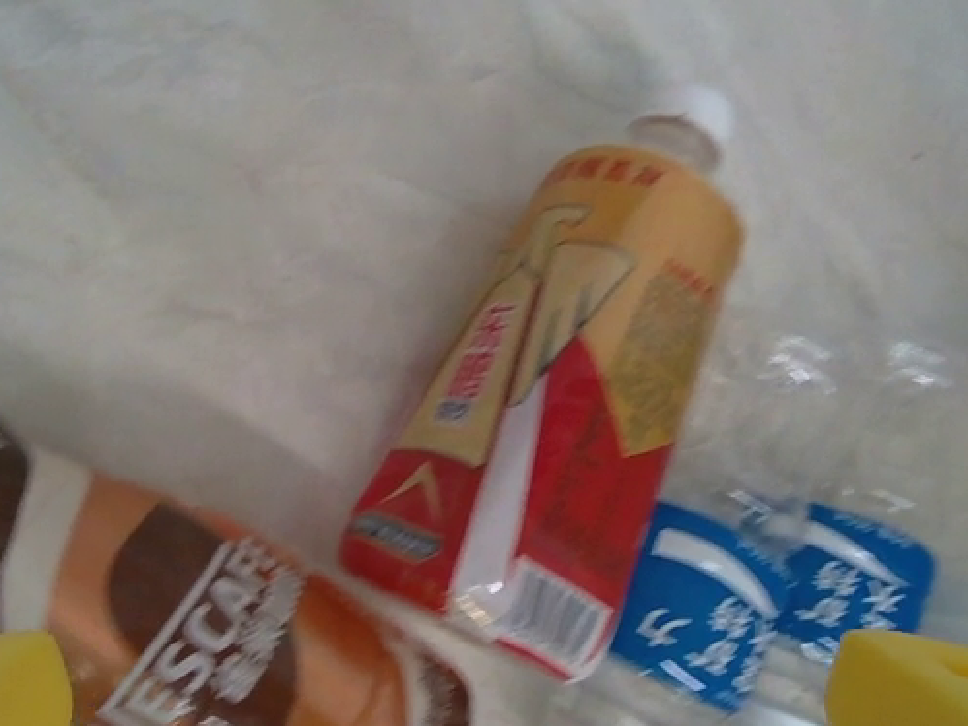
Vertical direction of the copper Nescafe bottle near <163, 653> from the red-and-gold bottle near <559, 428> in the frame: down
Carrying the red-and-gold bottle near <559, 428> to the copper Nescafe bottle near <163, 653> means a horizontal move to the left in the frame.
